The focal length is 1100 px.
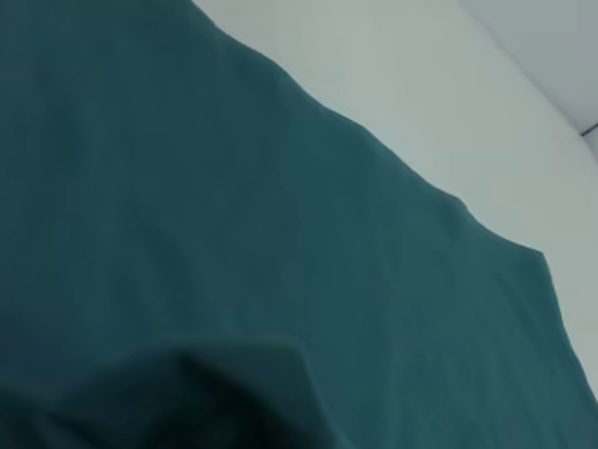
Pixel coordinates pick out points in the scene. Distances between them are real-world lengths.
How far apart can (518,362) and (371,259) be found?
135 mm

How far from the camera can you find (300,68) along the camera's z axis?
22.97 inches

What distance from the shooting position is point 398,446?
42.8cm

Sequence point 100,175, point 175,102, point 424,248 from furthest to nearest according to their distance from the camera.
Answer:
point 424,248, point 175,102, point 100,175

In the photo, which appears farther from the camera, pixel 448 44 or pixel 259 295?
pixel 448 44

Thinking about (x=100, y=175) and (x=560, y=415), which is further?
(x=560, y=415)

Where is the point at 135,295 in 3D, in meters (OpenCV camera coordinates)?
(-0.051, 0.022, 0.341)

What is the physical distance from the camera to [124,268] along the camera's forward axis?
344 millimetres

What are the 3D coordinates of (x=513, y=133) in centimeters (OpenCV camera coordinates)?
(17.3, -7.3, 90.6)

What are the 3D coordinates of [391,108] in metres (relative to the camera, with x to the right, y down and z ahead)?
(0.056, -0.071, 0.677)

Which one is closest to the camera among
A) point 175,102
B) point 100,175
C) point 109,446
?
point 109,446

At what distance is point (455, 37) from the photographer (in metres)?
0.925

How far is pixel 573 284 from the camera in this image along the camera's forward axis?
79.5cm

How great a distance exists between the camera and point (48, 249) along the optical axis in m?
0.318

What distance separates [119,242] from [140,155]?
52 millimetres

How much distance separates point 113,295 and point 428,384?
0.196 m

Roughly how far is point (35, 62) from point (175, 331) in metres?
0.102

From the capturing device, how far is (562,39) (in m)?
1.058

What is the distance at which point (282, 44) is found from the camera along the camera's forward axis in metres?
0.583

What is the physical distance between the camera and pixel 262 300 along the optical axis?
1.329 ft

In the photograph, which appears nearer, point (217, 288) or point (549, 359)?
point (217, 288)

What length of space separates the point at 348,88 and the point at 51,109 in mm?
291

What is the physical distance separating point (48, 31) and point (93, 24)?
0.110ft
